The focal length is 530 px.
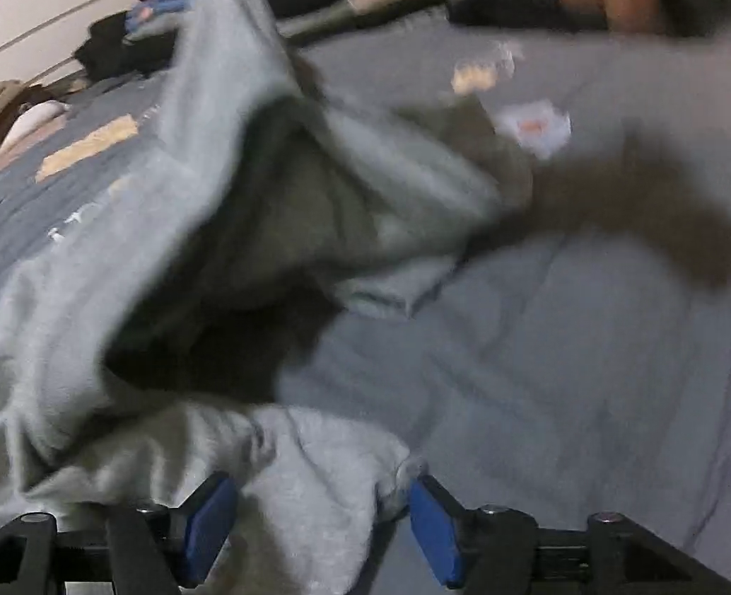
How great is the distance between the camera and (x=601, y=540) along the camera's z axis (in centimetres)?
8.0

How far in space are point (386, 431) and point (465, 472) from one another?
0.108 feet

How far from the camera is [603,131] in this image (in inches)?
12.18

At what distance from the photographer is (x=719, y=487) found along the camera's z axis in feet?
0.409

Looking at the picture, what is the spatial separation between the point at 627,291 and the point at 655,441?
71 millimetres

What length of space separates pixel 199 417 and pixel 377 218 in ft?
0.337

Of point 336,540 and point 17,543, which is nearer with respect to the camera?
point 17,543

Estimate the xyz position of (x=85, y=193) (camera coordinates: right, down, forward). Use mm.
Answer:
(-301, -121, 511)

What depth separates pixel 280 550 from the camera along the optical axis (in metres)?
0.142

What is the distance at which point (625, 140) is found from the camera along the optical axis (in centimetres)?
29.5

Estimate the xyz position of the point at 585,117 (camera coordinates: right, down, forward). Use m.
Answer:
(0.154, -0.128, 0.332)

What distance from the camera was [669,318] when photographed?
178 mm

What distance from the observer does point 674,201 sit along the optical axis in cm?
23.4

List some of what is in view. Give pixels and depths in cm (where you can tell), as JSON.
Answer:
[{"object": "light grey garment", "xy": [139, 285]}, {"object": "blue-grey quilt", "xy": [591, 350], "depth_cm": 17.6}]

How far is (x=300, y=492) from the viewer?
6.12 inches

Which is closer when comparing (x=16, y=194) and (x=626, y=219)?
(x=626, y=219)

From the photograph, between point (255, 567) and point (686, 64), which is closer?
point (255, 567)

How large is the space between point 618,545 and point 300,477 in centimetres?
10.7
